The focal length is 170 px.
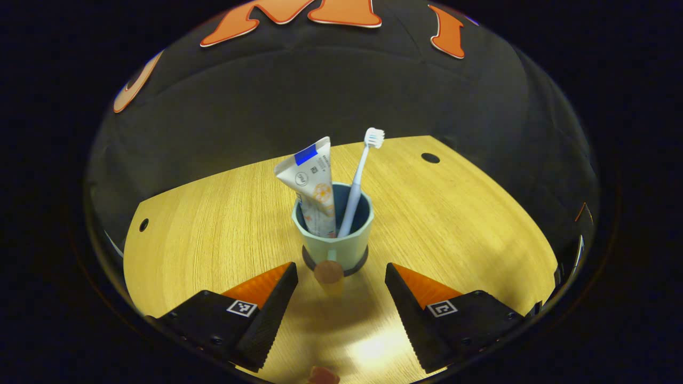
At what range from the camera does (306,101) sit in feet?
1.052

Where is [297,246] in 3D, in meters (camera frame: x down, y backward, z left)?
(0.090, -0.247, 0.067)

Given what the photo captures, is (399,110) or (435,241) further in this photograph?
(399,110)

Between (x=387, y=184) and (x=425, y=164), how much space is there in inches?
6.14

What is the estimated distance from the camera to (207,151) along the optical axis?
319 millimetres

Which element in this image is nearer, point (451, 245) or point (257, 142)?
point (451, 245)

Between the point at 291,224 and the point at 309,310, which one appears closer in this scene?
the point at 309,310

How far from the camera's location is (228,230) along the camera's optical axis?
26.6 cm

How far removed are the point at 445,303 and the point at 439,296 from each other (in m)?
0.016

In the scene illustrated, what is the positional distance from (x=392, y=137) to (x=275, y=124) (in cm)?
34.6

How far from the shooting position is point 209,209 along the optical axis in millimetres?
302

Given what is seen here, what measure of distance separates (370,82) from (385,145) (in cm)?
21.5

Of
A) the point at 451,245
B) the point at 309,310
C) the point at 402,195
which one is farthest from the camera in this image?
the point at 402,195

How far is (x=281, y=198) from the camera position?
1.066 ft

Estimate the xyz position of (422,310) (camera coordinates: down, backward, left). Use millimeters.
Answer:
(72, -66, -45)

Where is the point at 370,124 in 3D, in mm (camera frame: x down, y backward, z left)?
(-222, -425, -81)

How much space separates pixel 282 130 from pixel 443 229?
0.417 m

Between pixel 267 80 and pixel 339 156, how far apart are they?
273 mm

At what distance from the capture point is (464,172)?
37.8cm

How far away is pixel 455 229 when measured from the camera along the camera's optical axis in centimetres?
25.3

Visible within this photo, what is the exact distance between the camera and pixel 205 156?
324 millimetres

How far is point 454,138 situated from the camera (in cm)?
55.8

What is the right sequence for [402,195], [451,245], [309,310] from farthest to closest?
[402,195] → [451,245] → [309,310]
